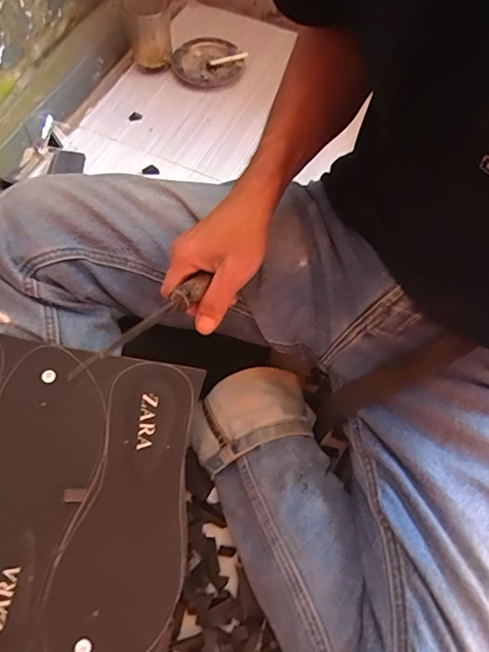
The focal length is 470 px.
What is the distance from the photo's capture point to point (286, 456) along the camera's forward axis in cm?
43.2

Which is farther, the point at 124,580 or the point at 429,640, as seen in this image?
the point at 124,580

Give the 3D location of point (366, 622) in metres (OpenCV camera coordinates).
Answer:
(0.089, 0.215, 0.340)

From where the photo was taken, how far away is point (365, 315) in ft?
1.348

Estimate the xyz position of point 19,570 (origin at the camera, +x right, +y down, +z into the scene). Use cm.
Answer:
(-18.0, 19.6, 37.4)

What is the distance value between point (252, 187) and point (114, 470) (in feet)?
0.854

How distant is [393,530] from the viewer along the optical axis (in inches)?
14.19

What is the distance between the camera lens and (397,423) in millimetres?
400

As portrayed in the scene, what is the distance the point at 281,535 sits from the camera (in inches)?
15.49

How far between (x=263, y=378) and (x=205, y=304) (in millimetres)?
137

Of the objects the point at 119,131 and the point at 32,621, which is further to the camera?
the point at 119,131

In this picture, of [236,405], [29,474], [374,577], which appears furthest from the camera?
[236,405]

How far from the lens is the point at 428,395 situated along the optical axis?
1.311ft

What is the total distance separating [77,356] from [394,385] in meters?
0.278

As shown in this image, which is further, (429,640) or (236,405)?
(236,405)

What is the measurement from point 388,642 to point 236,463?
0.188m

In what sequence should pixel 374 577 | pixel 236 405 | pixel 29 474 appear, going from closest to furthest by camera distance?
pixel 374 577, pixel 29 474, pixel 236 405

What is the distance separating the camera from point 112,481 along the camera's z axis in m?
0.389

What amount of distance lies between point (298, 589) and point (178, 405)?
0.173 meters

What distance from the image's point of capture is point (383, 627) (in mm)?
329

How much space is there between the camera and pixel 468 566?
0.341 meters

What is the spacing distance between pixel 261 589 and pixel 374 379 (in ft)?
0.676

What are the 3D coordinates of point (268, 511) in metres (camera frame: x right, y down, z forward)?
(0.021, 0.164, 0.412)
